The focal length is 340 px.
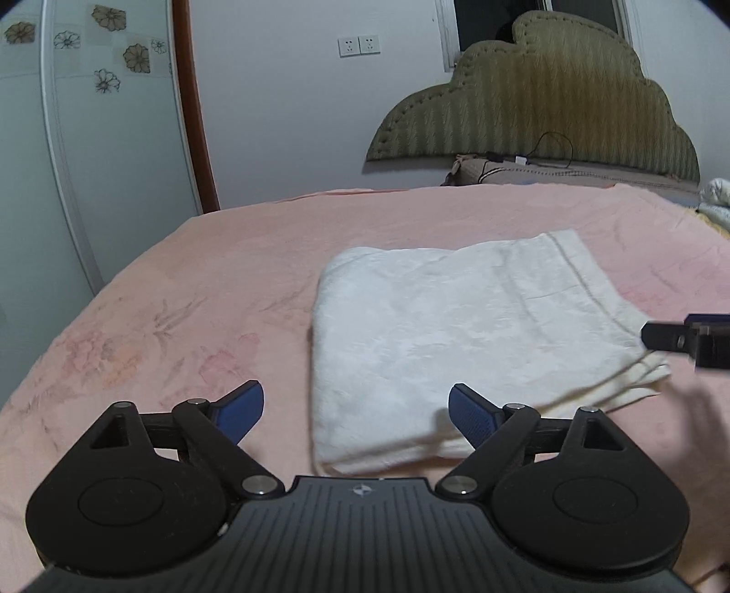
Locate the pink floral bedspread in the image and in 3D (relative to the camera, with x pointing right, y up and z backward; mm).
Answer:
(192, 292), at (-207, 19, -386)

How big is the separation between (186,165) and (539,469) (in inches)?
64.31

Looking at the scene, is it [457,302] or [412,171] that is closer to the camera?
[457,302]

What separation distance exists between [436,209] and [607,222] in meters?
0.34

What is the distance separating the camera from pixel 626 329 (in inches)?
7.60

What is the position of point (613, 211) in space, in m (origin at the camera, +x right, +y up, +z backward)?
(0.538, 0.204, -0.550)

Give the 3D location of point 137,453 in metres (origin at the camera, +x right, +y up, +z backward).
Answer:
(-0.051, -0.033, -0.061)

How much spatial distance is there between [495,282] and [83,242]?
972 millimetres

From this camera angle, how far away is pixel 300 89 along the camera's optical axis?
1.26 meters

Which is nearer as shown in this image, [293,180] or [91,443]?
[91,443]

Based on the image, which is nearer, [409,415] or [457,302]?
[409,415]

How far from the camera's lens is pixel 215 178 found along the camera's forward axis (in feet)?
4.81

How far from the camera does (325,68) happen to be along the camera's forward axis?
1.22 metres

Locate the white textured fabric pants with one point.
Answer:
(461, 338)

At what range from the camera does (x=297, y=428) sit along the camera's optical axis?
210mm

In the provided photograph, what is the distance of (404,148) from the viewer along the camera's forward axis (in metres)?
1.36

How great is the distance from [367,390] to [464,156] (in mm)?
1417

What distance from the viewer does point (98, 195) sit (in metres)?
0.75

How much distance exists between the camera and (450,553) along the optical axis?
0.04 metres
